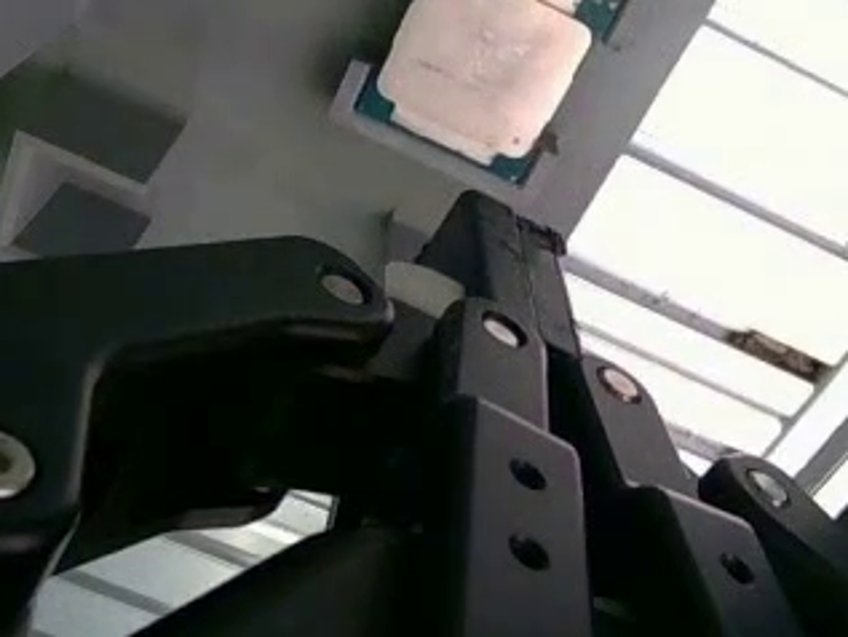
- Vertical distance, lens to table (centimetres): 26.9
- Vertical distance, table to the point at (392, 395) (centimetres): 17.9
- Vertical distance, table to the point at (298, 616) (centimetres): 21.6
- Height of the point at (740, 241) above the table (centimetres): 0.0
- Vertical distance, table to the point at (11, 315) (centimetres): 19.8
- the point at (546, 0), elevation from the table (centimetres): 1.6
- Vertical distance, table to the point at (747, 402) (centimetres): 0.0
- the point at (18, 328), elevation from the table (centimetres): 20.0
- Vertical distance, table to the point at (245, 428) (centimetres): 18.4
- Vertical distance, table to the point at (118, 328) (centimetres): 19.4
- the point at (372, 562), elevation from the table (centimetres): 20.7
